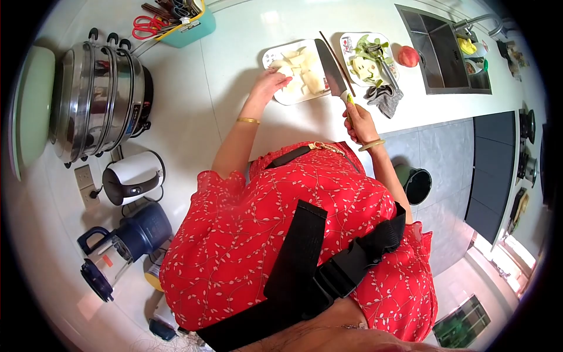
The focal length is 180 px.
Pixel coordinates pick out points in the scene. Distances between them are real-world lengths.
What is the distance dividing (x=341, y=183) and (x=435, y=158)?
1.790 meters

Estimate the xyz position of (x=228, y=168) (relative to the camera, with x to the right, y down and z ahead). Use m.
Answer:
(-0.105, 0.007, 0.356)

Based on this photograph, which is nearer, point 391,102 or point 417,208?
point 391,102

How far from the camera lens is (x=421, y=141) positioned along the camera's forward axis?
120.6 cm

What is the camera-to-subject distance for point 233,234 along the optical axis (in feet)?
0.568

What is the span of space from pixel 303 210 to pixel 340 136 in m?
0.463

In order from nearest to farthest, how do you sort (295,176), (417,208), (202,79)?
1. (295,176)
2. (202,79)
3. (417,208)

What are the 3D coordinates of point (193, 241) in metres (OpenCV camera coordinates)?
(-0.093, 0.082, 0.166)

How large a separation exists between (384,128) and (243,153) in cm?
47.5

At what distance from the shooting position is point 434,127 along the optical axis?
3.802ft

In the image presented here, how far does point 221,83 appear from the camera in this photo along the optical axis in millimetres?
527

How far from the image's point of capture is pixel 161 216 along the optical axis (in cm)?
62.2

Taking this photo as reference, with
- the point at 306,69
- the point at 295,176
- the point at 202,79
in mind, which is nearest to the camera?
the point at 295,176

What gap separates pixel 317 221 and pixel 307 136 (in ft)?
1.385

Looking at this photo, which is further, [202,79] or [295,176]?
[202,79]

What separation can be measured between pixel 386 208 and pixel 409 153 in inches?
56.91

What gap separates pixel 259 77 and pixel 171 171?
1.625ft

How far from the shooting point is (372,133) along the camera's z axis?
341mm

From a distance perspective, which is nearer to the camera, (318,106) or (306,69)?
(306,69)

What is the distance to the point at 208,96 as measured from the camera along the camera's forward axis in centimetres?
53.9

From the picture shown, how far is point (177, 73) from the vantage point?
1.736 ft

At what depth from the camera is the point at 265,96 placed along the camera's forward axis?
0.404 m

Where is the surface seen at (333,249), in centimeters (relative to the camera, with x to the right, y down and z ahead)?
(5.1, 8.0, 15.4)
